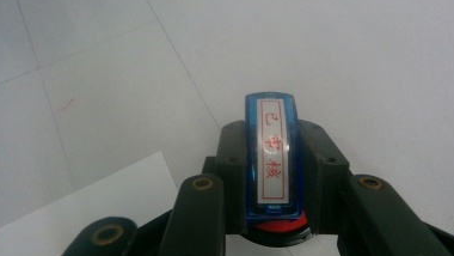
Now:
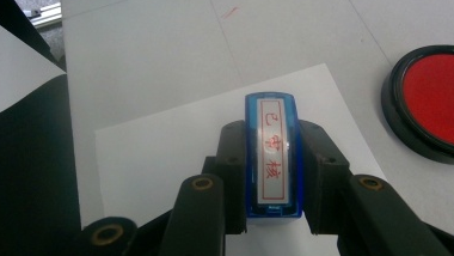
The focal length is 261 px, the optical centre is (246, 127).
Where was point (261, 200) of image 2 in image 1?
moved
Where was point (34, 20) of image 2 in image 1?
out of view
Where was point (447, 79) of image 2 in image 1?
hidden
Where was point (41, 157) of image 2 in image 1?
out of view
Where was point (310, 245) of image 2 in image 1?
out of view
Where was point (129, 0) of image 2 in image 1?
out of view
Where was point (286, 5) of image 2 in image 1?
[125, 89]
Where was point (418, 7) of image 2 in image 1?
[256, 74]
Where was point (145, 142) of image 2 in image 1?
out of view
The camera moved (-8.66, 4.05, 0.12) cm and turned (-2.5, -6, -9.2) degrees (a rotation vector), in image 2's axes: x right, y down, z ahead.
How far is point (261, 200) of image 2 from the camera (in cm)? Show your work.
In image 1: it moved, so can't triangulate
Depth ~ 8.9 cm
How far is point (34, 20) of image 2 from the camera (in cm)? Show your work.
In image 1: out of view, so can't triangulate
Depth ~ 105.9 cm
